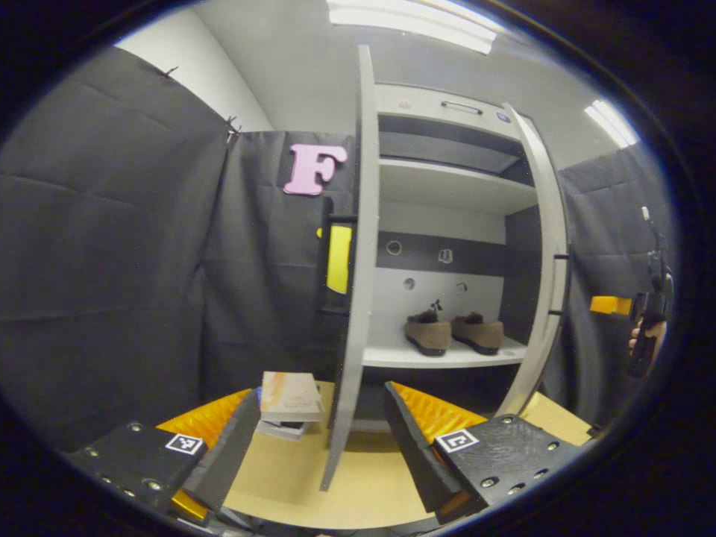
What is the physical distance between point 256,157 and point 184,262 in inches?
27.30

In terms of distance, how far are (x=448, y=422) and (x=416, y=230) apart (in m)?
0.673

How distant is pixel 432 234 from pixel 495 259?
0.252 m

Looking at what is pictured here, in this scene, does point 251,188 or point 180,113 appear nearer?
point 180,113

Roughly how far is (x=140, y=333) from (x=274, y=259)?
2.140 ft

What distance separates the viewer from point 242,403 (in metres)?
0.107

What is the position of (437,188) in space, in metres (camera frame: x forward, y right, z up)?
(0.580, 0.219, 0.238)

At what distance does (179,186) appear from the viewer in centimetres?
68.8

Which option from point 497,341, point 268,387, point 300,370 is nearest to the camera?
point 497,341

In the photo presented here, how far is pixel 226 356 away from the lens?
0.882m

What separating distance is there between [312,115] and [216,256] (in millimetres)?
2217

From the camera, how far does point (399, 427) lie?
0.104 metres

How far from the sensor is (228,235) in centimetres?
93.2

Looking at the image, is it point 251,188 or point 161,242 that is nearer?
point 161,242

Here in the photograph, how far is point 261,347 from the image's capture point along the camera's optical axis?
0.930m

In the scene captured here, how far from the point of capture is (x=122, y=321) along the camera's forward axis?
0.438 metres

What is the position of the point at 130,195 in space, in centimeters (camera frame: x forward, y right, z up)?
(45.3, -69.0, 27.5)

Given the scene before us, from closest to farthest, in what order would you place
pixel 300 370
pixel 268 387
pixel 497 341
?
1. pixel 497 341
2. pixel 268 387
3. pixel 300 370

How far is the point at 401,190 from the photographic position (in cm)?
62.1

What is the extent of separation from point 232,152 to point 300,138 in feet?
1.225

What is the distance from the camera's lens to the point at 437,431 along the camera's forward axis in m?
0.086

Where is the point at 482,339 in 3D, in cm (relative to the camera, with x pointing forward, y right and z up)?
(51.2, 31.9, -19.4)

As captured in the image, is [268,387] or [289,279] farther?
[289,279]
